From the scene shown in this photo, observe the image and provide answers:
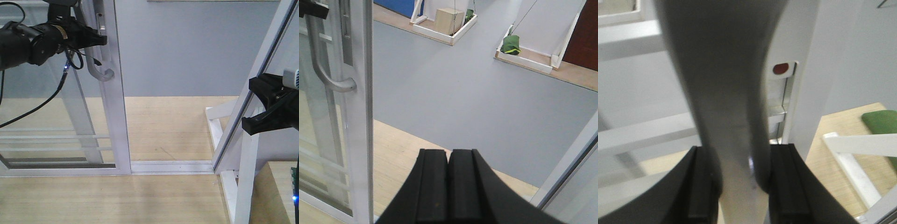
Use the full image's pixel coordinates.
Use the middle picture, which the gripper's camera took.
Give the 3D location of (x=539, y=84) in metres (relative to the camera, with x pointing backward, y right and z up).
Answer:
(-2.377, 0.936, 0.209)

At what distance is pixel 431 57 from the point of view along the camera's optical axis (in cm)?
239.1

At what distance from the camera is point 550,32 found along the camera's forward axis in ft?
9.425

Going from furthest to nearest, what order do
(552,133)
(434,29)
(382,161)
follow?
(434,29), (552,133), (382,161)

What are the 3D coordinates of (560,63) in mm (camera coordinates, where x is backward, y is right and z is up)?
(-2698, 1304, 481)

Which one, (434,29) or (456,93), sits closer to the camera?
(456,93)

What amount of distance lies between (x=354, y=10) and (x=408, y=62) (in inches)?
71.74

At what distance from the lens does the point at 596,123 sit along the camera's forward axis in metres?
0.433

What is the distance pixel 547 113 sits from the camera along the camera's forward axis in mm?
1989

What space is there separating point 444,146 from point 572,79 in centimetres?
190.6

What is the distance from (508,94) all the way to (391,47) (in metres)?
1.278

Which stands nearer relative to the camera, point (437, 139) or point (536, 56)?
point (437, 139)

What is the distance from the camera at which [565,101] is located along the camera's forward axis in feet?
7.211

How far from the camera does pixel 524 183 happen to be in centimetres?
135.4

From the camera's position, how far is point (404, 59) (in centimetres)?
226.2

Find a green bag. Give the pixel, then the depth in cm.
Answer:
(511,45), 261.4 cm

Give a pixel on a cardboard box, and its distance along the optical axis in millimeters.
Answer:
[449, 21], 2673 millimeters

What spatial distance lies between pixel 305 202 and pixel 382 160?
0.390m

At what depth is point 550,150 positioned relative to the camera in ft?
5.379

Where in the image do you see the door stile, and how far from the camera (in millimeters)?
(361, 117), 607 millimeters
